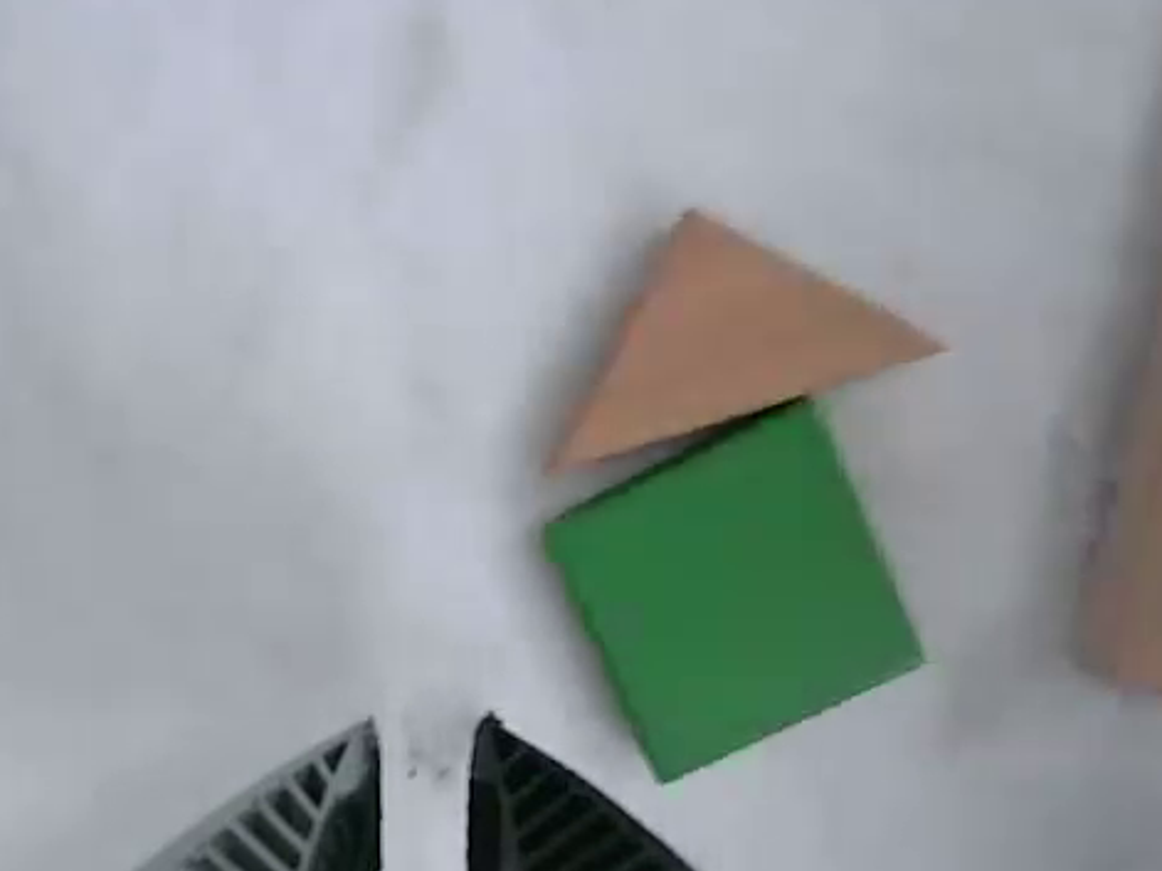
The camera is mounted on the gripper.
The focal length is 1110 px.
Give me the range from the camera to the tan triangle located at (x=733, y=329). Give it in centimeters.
12.5 cm

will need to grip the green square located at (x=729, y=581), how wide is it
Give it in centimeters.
3.3 cm

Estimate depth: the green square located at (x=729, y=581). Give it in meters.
0.128 m

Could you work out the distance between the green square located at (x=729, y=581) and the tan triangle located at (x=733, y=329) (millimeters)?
28 mm

